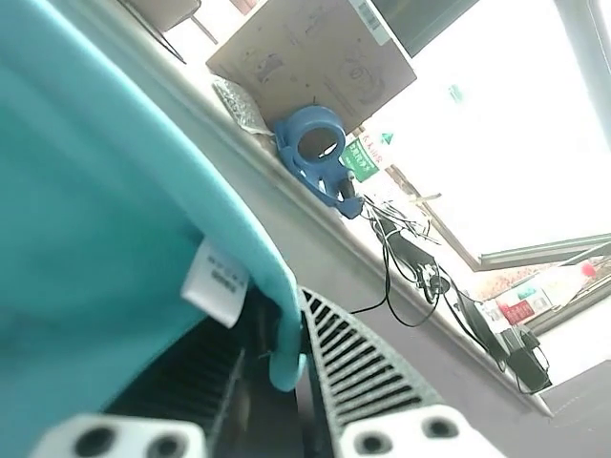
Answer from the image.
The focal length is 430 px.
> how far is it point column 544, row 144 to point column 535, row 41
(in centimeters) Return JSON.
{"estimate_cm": 32.1}
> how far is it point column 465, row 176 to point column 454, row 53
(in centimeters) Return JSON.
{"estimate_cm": 39.4}
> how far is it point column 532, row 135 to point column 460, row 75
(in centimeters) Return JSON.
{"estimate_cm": 29.6}
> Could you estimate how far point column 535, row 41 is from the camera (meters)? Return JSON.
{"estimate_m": 1.069}
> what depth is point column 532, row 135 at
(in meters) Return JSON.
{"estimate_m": 1.249}
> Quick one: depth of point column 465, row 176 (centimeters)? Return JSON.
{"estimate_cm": 135.5}
